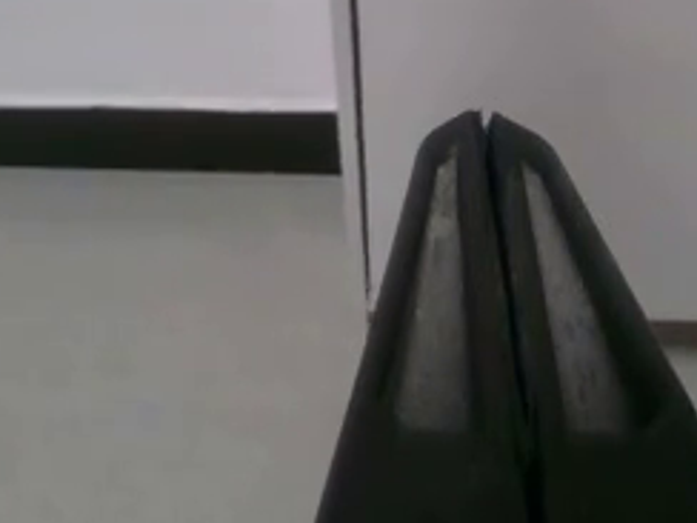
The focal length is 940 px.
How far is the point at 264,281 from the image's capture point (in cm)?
88.5

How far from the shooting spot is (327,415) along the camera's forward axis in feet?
2.63

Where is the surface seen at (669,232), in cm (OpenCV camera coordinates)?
(20.5, -1.8, 58.9)

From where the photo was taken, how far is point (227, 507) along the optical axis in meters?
0.76

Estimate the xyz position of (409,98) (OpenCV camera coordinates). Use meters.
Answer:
(0.034, -0.089, 0.508)

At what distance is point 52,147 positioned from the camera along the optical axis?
3.158 feet

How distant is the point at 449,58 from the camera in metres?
0.49

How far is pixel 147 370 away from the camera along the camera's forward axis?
83.5cm

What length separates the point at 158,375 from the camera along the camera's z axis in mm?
832

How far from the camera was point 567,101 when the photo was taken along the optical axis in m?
0.51

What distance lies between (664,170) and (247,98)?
0.47 metres

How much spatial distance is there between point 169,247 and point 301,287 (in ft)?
0.45

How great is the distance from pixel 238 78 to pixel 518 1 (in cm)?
47.4

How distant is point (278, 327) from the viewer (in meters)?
0.85

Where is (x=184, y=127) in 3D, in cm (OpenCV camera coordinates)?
(-16.0, -13.3, 93.0)
